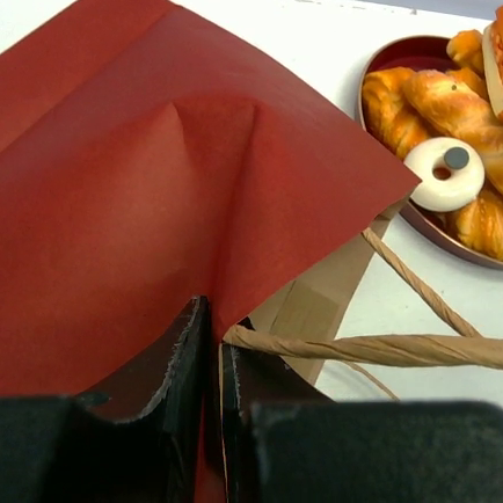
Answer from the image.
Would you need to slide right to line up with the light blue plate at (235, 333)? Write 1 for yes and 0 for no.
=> I can't spot any light blue plate.
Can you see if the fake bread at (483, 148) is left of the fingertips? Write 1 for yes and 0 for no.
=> 0
